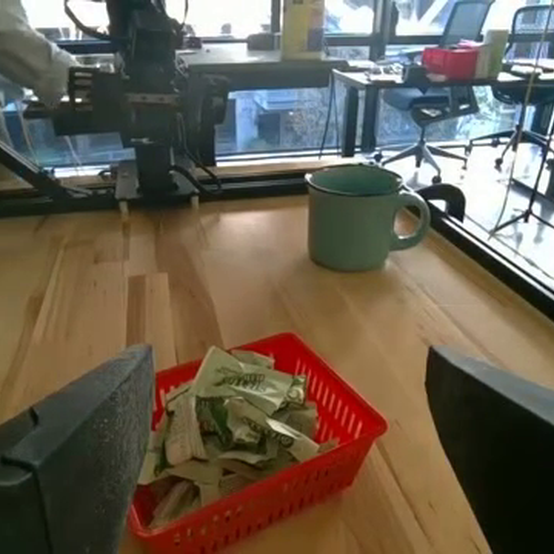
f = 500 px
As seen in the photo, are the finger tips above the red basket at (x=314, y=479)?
Yes.
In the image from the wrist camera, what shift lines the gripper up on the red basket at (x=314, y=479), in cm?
Right: 2.5 centimetres; down: 15.3 centimetres.
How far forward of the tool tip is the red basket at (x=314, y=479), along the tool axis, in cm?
13.3 centimetres.
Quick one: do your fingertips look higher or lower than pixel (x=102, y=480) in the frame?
Higher.
